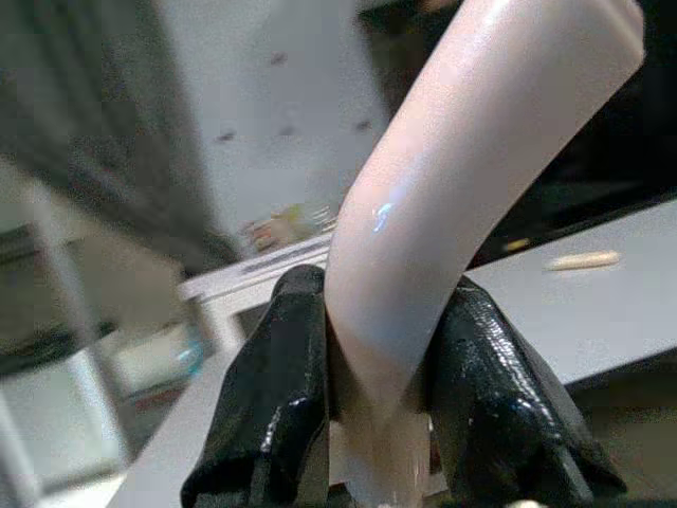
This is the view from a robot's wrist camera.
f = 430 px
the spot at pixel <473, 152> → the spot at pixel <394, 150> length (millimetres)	12
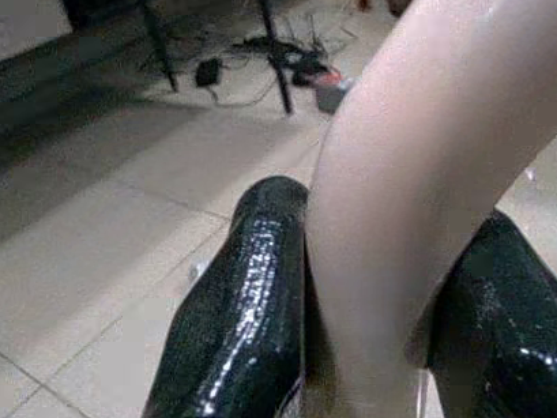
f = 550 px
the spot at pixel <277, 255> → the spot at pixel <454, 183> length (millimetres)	22
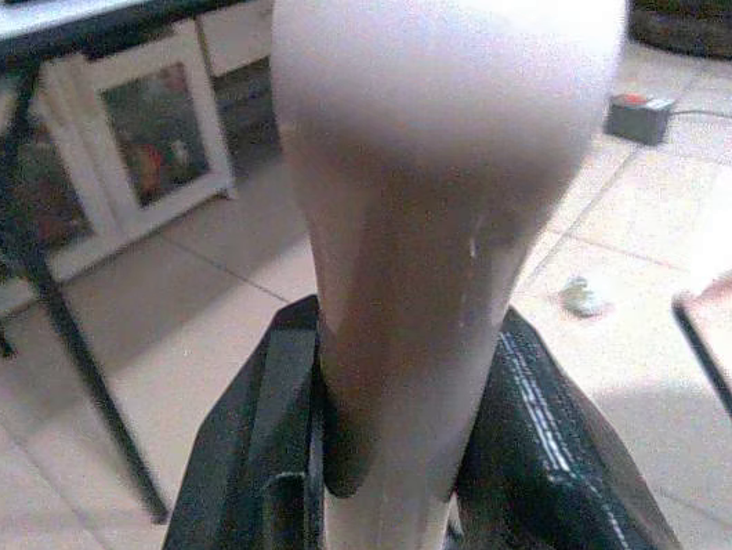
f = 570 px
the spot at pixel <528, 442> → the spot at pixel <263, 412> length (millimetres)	29
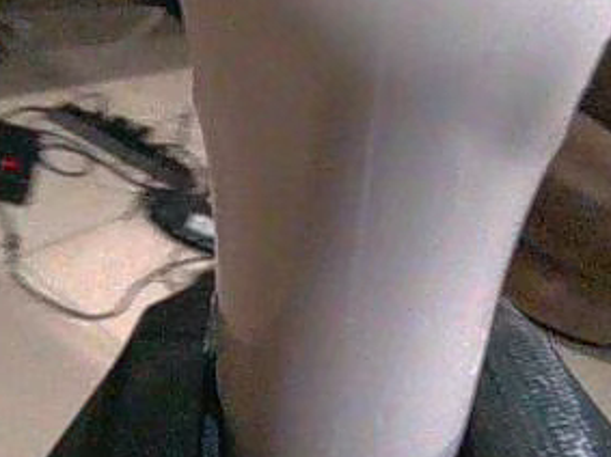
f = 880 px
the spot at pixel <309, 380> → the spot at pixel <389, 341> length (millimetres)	6
